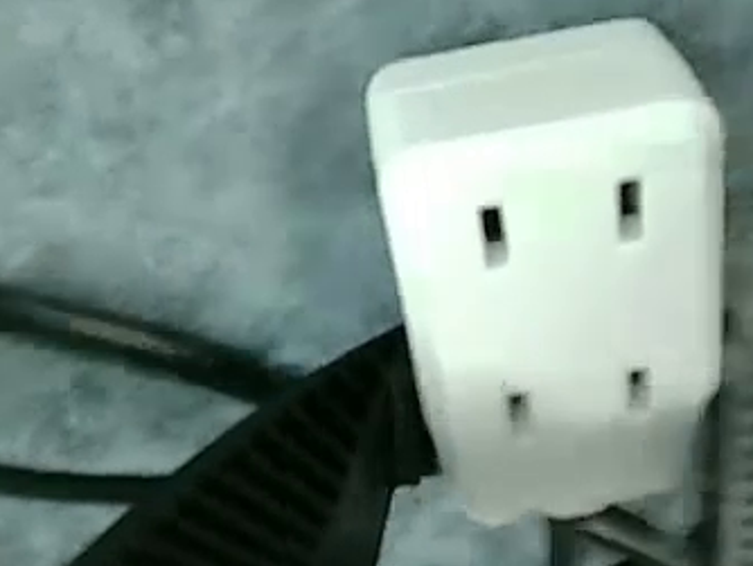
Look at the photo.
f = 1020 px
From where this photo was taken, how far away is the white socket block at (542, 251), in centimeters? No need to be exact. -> about 9 centimeters
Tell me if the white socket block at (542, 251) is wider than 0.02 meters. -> yes
